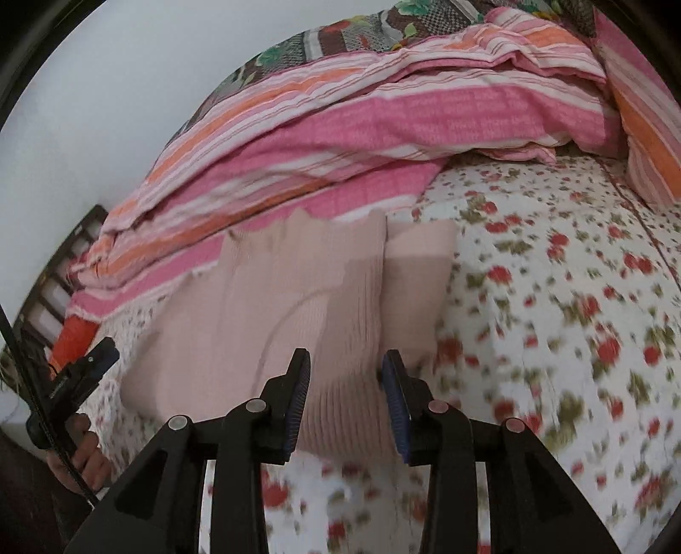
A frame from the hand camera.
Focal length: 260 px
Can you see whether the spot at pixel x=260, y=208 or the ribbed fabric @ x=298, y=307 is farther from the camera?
The spot at pixel x=260, y=208
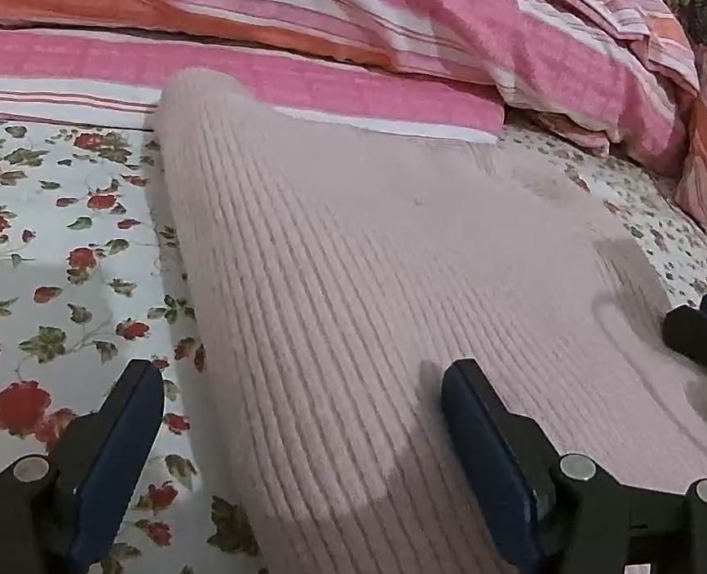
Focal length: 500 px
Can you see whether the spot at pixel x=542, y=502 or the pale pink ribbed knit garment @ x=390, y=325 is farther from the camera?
The pale pink ribbed knit garment @ x=390, y=325
